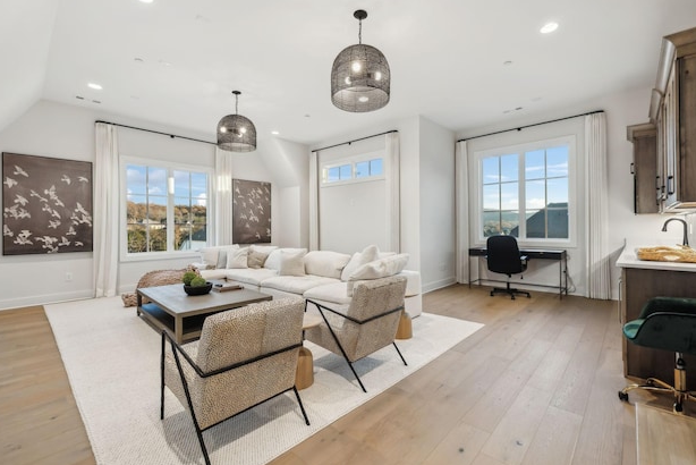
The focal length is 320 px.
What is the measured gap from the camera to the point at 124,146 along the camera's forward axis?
5.73 m

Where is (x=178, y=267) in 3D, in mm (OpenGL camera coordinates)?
(-3366, -685, -6371)

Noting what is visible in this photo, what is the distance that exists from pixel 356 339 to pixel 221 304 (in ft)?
5.21

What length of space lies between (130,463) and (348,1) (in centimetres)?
358

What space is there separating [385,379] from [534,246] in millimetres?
4519

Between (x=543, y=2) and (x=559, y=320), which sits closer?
(x=543, y=2)

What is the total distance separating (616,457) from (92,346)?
4.34 meters

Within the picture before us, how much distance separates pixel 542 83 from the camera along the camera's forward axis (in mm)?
4465

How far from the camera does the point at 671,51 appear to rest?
6.76 feet

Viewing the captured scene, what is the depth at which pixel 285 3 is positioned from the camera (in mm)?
2846

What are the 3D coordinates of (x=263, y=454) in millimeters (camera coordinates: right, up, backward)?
(-459, -1203, -1748)

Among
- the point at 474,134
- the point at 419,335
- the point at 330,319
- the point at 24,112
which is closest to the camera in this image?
the point at 330,319

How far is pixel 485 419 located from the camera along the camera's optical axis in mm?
2069

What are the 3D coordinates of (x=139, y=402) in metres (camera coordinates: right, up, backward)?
(-1.48, -1.20, -2.28)

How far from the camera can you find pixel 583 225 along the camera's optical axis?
5.26 metres

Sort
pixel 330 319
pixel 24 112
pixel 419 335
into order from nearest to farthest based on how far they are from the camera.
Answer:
pixel 330 319 → pixel 419 335 → pixel 24 112

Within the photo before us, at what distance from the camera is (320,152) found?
752cm

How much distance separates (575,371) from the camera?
2.70 m

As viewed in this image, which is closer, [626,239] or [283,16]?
[283,16]

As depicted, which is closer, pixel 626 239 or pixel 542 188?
pixel 626 239

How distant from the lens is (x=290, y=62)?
12.8 feet

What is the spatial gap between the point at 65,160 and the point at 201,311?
417 centimetres

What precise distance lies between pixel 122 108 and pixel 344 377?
5.62 meters
